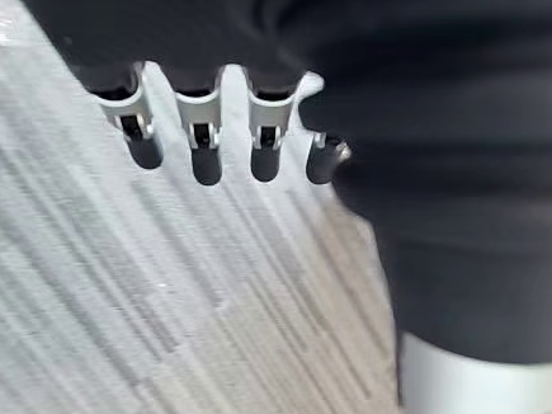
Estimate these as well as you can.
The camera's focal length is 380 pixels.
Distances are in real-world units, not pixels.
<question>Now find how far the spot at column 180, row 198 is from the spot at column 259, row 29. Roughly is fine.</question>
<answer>approx. 64 centimeters</answer>
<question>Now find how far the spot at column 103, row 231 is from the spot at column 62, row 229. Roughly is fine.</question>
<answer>approx. 6 centimeters</answer>
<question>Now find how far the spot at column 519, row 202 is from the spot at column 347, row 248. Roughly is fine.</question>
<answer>approx. 93 centimeters</answer>
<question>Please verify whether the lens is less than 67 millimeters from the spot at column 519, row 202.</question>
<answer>yep</answer>
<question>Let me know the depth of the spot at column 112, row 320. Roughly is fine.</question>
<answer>approx. 57 centimeters</answer>
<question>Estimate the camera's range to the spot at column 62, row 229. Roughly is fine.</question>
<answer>approx. 55 centimeters</answer>
